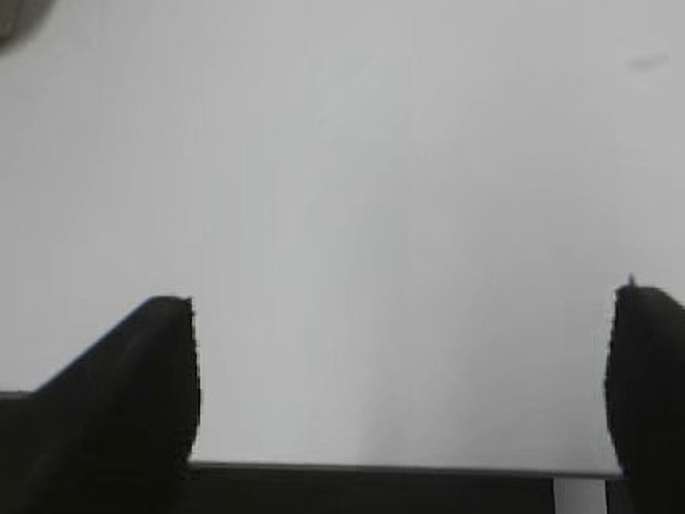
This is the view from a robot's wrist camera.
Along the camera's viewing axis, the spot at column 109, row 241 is 34.0 cm out.
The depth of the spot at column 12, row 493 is 7.6 cm.
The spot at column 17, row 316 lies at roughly 33.5 cm from the camera.
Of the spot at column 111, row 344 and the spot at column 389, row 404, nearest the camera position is the spot at column 111, row 344.
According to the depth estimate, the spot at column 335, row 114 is 34.5 cm from the camera.
